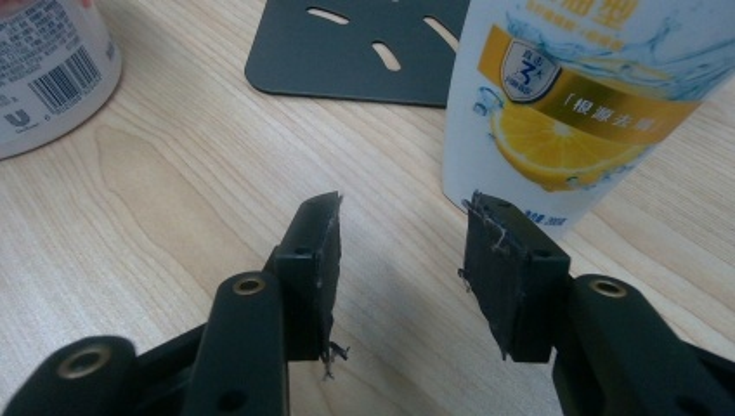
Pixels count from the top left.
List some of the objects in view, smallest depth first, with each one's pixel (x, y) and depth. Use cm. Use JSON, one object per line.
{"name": "white plastic container", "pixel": [553, 103], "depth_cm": 9.0}
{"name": "white plastic container", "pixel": [59, 61], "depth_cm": 13.3}
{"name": "black slotted plate", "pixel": [293, 52], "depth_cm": 18.4}

